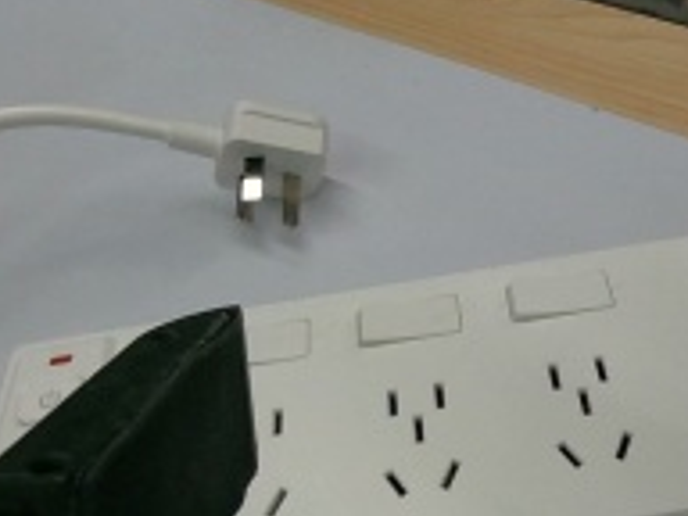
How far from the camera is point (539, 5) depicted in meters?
0.398

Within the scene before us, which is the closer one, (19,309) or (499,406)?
(499,406)

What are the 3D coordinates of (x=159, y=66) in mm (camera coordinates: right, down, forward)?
(-83, -89, 391)

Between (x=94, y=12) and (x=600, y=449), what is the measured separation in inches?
14.15

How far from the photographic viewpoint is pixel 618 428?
0.613 feet

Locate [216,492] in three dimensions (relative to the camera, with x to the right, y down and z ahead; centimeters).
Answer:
(-1.4, 2.6, 9.0)

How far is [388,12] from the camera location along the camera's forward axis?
422mm

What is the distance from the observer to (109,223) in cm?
32.4

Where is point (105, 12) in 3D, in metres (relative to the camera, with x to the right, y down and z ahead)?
(-0.118, -0.125, 0.435)

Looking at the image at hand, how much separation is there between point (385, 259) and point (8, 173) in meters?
0.177

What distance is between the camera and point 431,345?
21.8 cm

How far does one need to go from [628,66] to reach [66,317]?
26.0cm

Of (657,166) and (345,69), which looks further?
(345,69)

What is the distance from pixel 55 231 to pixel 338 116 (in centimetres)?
11.9

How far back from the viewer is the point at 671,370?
7.61 inches

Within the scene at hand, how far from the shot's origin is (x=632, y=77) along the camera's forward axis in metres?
0.346

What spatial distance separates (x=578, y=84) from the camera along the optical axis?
1.151 ft

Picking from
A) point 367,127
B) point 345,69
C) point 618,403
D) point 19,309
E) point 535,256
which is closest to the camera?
point 618,403

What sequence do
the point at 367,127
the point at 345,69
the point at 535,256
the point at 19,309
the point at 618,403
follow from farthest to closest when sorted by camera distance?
the point at 345,69 → the point at 367,127 → the point at 19,309 → the point at 535,256 → the point at 618,403

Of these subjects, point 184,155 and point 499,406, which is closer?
point 499,406

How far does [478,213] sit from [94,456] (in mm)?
226

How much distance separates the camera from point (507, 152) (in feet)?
0.983

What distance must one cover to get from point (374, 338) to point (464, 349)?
0.086 feet
